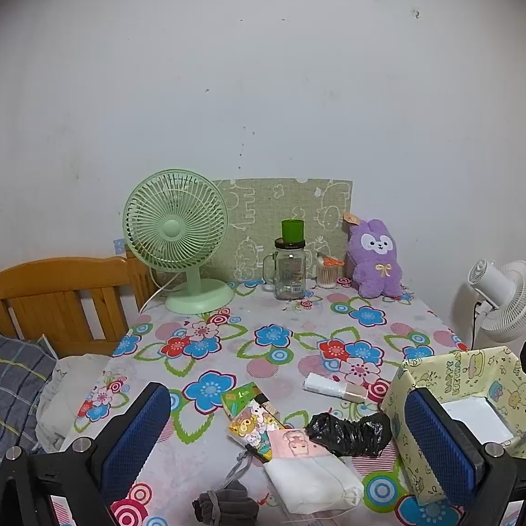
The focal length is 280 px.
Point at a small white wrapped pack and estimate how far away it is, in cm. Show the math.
Location: (331, 388)
Edge pixels: (304, 380), (367, 397)
Apparent size = √((367 − 304)² + (397 − 380)²) = 65 px
Actual size ≈ 9.7 cm
Distance = focal length × actual size ÷ apparent size = 280 × 9.7 ÷ 65 = 41.8 cm
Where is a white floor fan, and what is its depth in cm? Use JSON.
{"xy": [508, 300], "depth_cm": 70.4}
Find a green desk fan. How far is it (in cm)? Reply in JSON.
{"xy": [177, 240], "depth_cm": 51.8}
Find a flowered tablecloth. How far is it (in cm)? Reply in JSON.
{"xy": [236, 342], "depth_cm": 53.6}
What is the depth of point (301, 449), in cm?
29.6
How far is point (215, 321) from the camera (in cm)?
60.9
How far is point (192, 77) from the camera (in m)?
0.537
